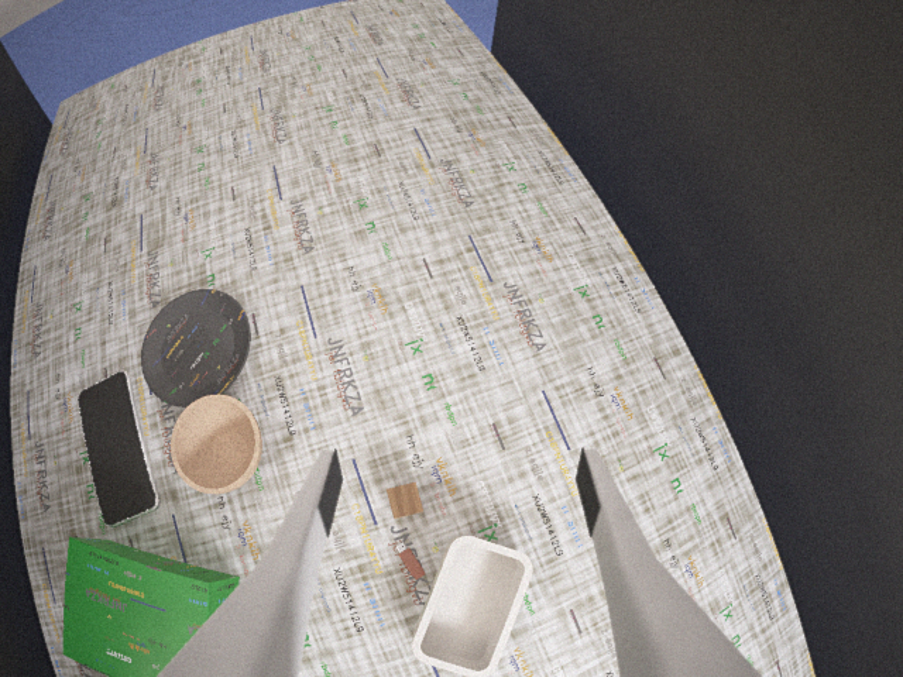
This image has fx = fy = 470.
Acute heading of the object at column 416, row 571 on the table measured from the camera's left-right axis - 57°
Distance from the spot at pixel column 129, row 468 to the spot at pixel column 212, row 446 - 102 mm
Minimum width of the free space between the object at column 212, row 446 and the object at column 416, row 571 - 141 mm
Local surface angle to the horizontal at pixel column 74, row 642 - 0°
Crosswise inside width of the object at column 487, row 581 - 59 mm
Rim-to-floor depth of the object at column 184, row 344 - 9 mm
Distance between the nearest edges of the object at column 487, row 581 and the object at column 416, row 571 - 9 mm
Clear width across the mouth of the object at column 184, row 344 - 129 mm
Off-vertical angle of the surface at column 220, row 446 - 88°
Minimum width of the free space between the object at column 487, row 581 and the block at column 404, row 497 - 36 mm
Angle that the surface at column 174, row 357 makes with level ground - 0°
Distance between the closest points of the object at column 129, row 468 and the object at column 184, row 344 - 22 mm
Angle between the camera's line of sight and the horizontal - 67°
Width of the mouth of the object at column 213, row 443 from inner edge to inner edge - 82 mm
